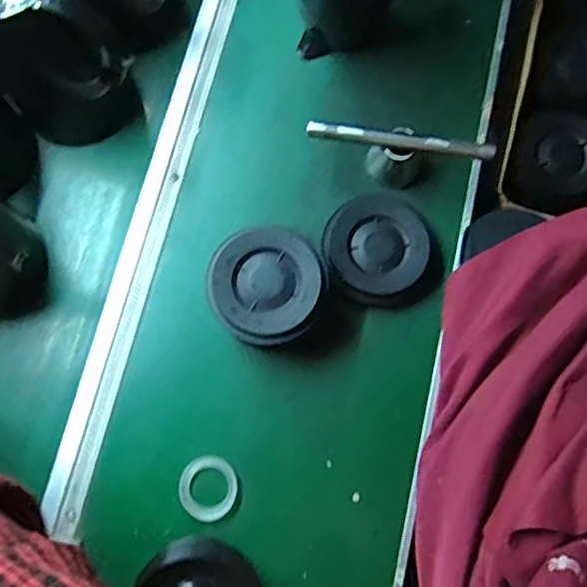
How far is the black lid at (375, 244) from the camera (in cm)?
64.7
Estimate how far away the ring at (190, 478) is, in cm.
60.3
